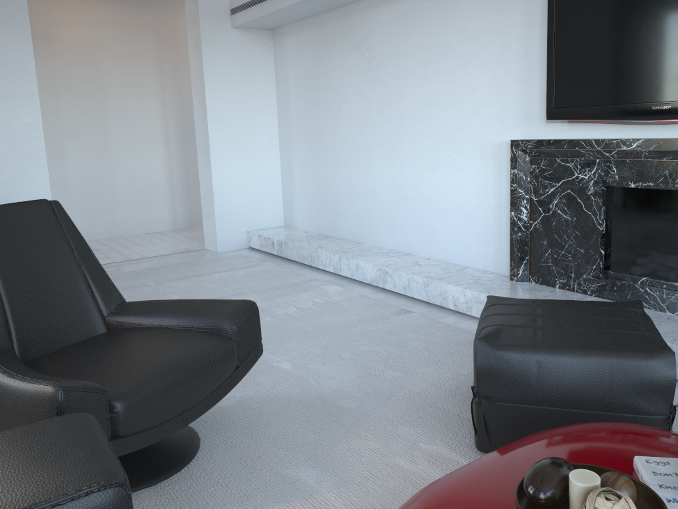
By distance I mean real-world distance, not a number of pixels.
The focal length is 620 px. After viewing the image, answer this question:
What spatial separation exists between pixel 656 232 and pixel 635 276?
23 centimetres

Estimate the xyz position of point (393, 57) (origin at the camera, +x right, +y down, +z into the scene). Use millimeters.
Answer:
(363, -1308, 4052)

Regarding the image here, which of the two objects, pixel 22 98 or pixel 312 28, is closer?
pixel 22 98

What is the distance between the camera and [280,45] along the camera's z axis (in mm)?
5260

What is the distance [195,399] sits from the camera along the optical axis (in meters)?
1.86

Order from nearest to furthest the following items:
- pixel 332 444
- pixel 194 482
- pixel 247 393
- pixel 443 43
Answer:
pixel 194 482 < pixel 332 444 < pixel 247 393 < pixel 443 43

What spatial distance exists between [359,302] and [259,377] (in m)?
1.16

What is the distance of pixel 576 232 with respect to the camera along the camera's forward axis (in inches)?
120

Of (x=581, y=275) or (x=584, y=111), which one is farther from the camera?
(x=581, y=275)

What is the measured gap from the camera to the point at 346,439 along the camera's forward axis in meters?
2.06

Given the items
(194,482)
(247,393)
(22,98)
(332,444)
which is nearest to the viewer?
(194,482)

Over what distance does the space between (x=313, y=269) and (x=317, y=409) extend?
2.31 metres

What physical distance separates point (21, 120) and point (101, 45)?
203 centimetres

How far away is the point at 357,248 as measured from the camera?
14.7 ft

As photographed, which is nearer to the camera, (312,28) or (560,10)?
(560,10)

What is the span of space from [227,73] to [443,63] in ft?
7.25

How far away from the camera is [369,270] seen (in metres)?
3.97

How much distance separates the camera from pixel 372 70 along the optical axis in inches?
167

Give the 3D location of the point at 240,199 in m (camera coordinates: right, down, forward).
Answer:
(-0.87, -0.48, 5.42)

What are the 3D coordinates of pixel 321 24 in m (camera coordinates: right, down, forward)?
(-0.14, -1.77, 4.70)

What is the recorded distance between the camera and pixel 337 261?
4281 millimetres

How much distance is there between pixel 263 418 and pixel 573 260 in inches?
69.9

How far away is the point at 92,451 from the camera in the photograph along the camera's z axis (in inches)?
48.4
